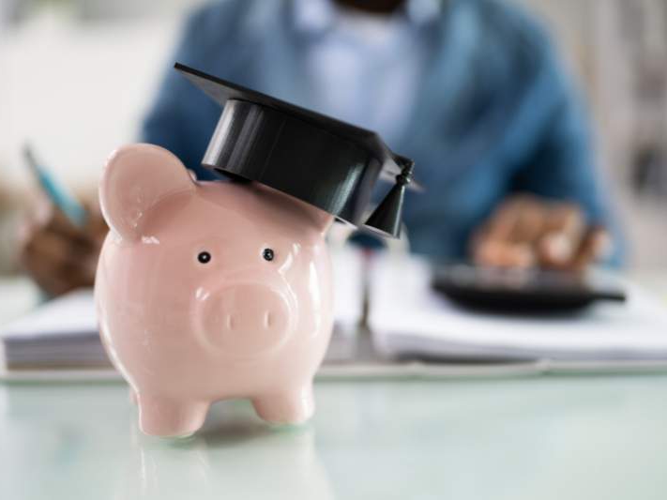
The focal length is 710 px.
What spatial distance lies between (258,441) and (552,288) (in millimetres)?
347

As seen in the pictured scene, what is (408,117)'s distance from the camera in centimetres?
139

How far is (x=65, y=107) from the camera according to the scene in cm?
218

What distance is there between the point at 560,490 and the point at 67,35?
7.20ft

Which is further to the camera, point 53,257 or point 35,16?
point 35,16

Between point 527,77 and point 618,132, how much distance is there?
2.89 feet

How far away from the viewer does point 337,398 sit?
45 cm

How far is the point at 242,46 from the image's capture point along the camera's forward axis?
1430 millimetres

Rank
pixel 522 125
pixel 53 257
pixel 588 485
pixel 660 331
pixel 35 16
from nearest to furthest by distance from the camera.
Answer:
pixel 588 485, pixel 660 331, pixel 53 257, pixel 522 125, pixel 35 16

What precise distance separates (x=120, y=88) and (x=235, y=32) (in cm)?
86

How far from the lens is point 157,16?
7.26 feet

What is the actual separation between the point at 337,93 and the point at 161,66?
2.63 feet

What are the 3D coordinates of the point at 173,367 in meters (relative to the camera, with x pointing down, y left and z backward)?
(0.06, 0.08, -0.34)

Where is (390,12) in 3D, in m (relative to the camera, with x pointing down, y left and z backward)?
(-0.48, -0.12, -1.45)

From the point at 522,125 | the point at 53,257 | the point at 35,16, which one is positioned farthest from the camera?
the point at 35,16

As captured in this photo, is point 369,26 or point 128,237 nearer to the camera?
point 128,237

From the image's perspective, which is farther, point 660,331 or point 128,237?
point 660,331

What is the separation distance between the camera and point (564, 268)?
82cm

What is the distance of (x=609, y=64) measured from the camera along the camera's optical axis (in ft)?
6.78

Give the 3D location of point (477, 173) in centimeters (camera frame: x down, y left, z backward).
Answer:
(-15, -28, -136)

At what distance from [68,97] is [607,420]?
2096 mm

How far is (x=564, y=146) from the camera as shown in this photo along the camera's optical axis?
4.53ft

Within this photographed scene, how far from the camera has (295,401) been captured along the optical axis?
38 centimetres
